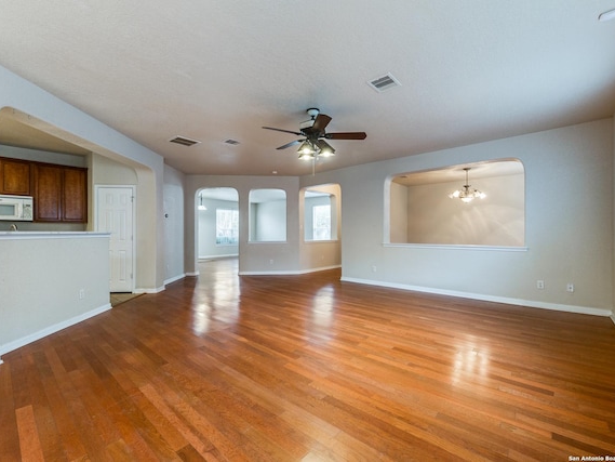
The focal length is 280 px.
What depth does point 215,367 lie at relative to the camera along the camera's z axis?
245cm

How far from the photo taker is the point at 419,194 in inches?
341

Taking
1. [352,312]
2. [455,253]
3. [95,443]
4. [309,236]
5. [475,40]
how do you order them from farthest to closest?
[309,236]
[455,253]
[352,312]
[475,40]
[95,443]

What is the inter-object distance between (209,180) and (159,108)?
13.7 feet

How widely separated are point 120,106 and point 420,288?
5.61 metres

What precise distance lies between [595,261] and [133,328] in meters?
6.23

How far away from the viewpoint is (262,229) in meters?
13.6

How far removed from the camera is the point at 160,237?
19.0 feet

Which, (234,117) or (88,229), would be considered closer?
(234,117)

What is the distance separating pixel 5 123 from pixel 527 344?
288 inches

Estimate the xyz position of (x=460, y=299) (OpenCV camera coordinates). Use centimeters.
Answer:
(270, 119, 478)

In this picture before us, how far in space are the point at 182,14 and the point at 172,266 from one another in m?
5.96

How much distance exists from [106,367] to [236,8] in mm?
3042

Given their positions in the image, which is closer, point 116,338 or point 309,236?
point 116,338

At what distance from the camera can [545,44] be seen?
2189mm

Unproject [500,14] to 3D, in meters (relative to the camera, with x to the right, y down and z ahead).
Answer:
(1.36, -1.52, 1.90)

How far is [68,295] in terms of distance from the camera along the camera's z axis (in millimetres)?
3644

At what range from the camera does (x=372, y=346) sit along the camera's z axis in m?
2.83

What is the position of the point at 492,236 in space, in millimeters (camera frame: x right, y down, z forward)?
(5029, 146, 7378)

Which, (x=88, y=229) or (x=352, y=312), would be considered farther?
(x=88, y=229)

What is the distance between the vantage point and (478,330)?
3241mm

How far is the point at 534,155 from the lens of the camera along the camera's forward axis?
4185 mm

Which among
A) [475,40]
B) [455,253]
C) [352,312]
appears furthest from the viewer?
[455,253]
